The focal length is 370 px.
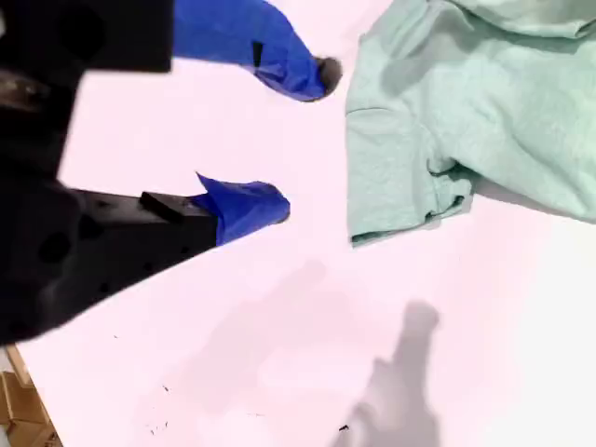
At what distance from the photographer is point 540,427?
11.1 centimetres

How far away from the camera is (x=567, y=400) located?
10.9 cm
